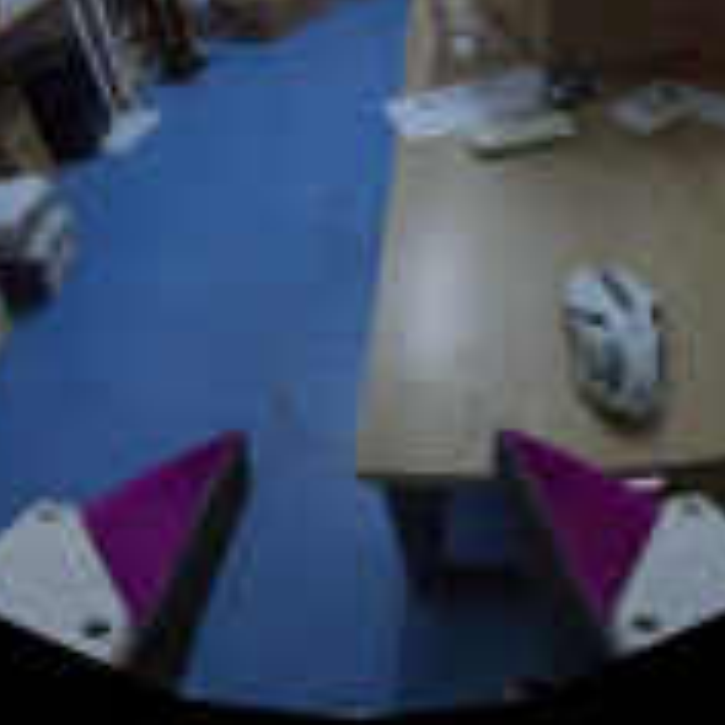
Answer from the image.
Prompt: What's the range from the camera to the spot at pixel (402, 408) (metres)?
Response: Close to 0.365 metres.

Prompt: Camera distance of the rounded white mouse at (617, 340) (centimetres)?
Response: It's 32.4 centimetres away.

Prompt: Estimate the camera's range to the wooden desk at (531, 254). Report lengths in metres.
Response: I'd say 0.425 metres.

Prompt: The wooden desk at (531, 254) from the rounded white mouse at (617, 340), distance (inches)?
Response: About 5.1 inches.

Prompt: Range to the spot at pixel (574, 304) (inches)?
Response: Its depth is about 14.3 inches.

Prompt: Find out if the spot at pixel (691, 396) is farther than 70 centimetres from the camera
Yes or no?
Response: no

